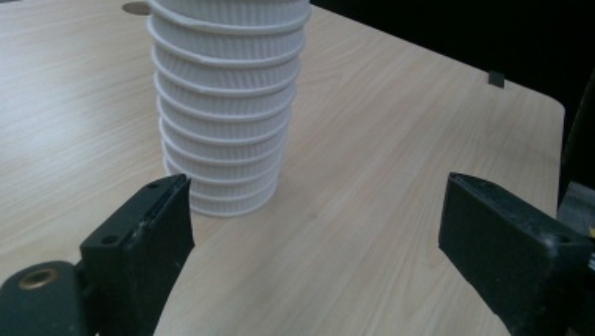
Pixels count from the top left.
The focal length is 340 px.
The table at (531, 94) sits 18.0 inches from the camera.
The spot at (367, 52) sits 18.3 inches from the camera.
The spot at (417, 205) sits 10.2 inches from the camera.
